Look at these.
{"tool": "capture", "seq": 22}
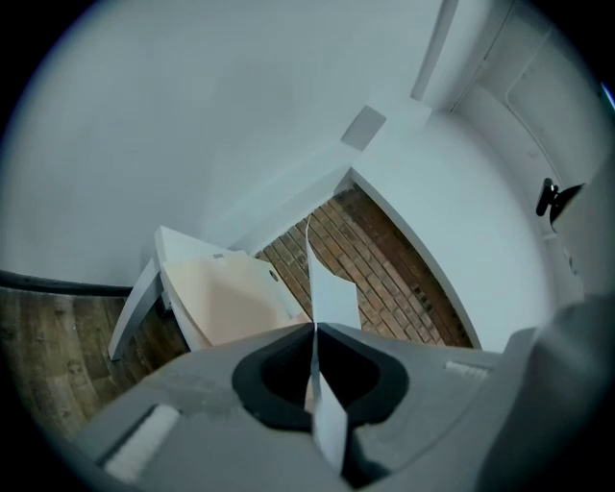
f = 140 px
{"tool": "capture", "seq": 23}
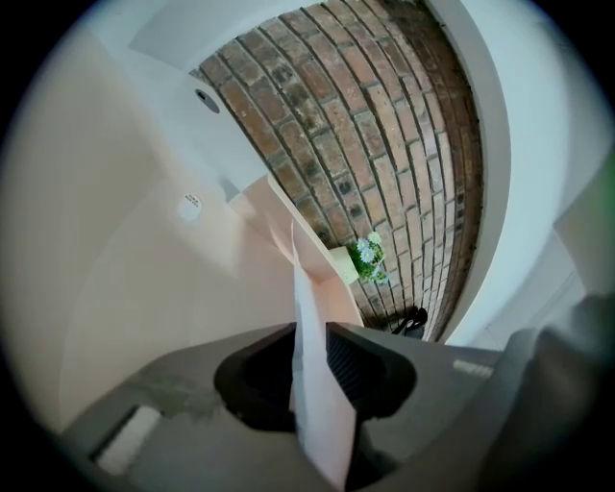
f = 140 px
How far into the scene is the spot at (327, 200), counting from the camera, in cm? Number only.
38.0

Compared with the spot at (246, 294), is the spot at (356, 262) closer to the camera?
no

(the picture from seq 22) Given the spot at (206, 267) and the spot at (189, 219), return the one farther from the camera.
spot at (189, 219)

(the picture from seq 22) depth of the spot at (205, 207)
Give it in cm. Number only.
51.7

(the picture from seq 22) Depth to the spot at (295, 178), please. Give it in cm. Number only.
64.7

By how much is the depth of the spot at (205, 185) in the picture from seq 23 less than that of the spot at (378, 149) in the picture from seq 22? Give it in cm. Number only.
55.4

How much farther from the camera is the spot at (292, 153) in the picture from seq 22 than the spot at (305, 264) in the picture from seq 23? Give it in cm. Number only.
37.6

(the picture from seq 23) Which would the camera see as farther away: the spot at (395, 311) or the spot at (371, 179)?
spot at (395, 311)

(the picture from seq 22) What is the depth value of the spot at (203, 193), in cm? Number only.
45.9

